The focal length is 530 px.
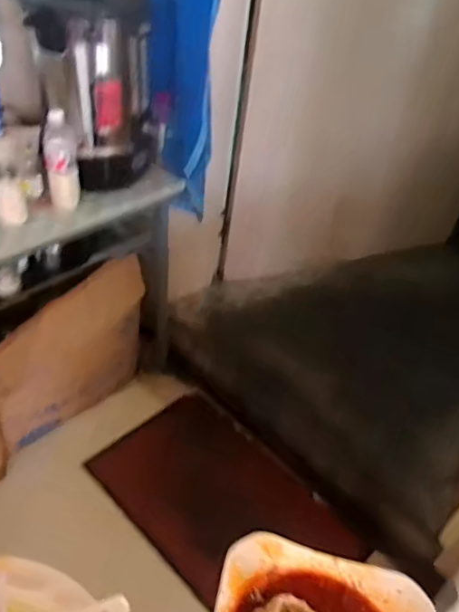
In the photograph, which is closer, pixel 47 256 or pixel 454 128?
pixel 47 256

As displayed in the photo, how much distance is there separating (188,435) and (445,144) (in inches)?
57.92

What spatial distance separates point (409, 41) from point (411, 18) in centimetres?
7.0

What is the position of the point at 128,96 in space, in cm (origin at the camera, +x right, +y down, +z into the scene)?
(-25.7, -52.4, 135.5)

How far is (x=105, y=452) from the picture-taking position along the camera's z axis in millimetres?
1840

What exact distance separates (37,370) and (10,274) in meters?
0.372

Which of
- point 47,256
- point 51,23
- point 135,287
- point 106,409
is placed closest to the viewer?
point 51,23

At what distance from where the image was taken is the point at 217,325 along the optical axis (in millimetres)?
2047

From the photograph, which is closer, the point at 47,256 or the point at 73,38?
the point at 73,38

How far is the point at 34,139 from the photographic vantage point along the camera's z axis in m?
1.351

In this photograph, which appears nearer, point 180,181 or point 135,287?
point 180,181

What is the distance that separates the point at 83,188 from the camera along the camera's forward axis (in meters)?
1.418

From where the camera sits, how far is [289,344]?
2.023 metres

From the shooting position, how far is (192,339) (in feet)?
6.581

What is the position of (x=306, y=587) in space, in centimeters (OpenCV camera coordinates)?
(6.2, 22.9, 42.7)

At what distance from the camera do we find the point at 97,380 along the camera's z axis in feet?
5.971

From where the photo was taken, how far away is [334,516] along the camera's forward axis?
1.664 meters

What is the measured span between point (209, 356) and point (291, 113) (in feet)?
2.965

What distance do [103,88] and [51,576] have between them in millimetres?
1171

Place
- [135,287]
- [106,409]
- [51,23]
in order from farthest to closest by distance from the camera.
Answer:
[106,409] > [135,287] > [51,23]

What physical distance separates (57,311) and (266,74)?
0.979 metres

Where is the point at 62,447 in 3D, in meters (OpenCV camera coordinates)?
(-0.567, 0.484, 1.775)

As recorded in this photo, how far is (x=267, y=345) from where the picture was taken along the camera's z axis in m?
2.029
